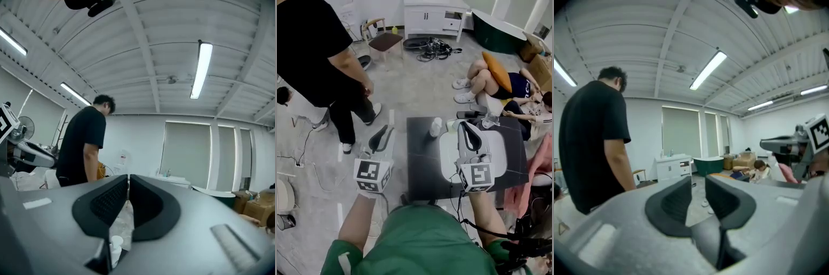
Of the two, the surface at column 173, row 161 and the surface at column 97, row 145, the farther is the surface at column 173, row 161.
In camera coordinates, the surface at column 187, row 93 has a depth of 1.86m.
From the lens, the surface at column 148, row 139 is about 2.79m away.
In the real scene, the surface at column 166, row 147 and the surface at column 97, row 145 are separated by 2.35m, point to point.
